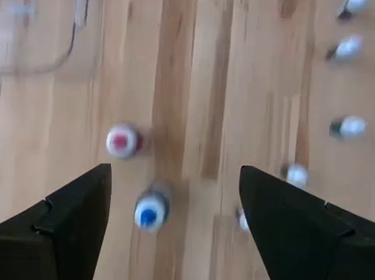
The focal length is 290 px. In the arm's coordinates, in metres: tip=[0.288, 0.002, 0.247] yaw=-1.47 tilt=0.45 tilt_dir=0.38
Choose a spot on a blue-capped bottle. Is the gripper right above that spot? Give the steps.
Blue-capped bottle: pixel (150, 211)
Going straight down, the gripper lands at: (190, 161)
Error right in the image ≈ -0.035 m
Error up in the image ≈ -0.044 m
Image right, in the arm's axes = (cos(yaw), sin(yaw)) = (cos(-1.47), sin(-1.47)) = (0.101, -0.995)
Image up, in the arm's axes = (-sin(yaw), cos(yaw)) = (0.995, 0.101)
Move = error right × image right + error up × image up = -0.035 × (0.101, -0.995) + (-0.044) × (0.995, 0.101) = (-0.047, 0.030) m
Target = tip + move = (0.288, 0.002) + (-0.047, 0.030) = (0.241, 0.032) m
Length of the move = √((-0.047)² + 0.030²) = 0.056 m
Lined up (within 0.02 m)? 0.056 ≥ 0.02, so no
